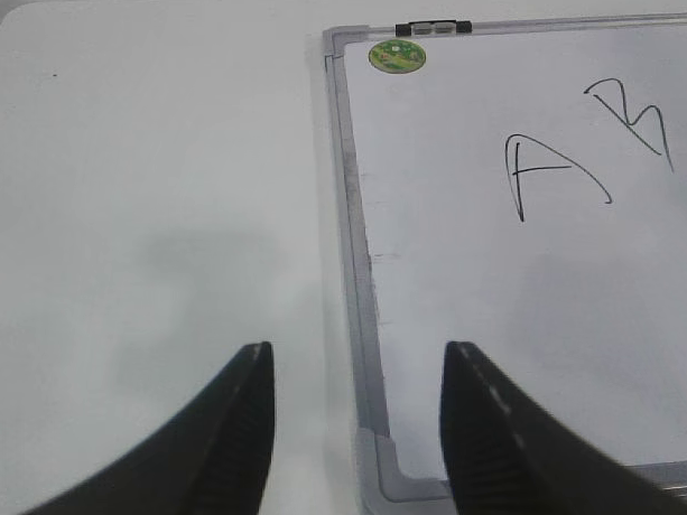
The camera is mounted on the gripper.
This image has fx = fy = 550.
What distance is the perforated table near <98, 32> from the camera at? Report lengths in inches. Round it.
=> not found
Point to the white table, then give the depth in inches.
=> <157, 211>, 16 inches
